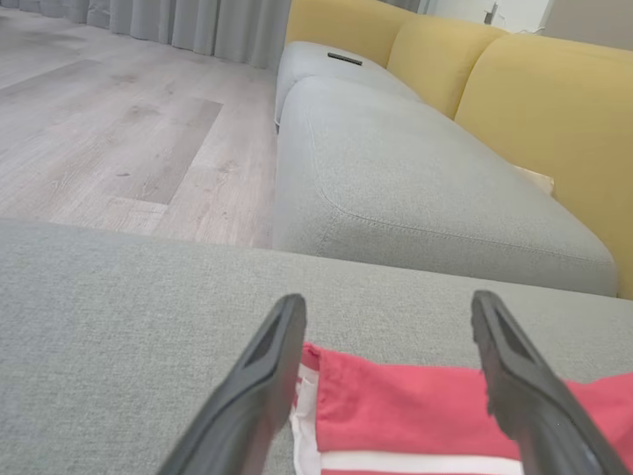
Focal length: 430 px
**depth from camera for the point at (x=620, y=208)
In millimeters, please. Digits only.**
742

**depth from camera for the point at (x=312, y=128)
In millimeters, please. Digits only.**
934

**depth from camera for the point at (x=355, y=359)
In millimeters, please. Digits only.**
206

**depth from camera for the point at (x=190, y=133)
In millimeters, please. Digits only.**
1804

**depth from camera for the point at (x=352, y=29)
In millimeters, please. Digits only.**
2676

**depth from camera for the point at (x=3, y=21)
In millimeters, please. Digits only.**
2849

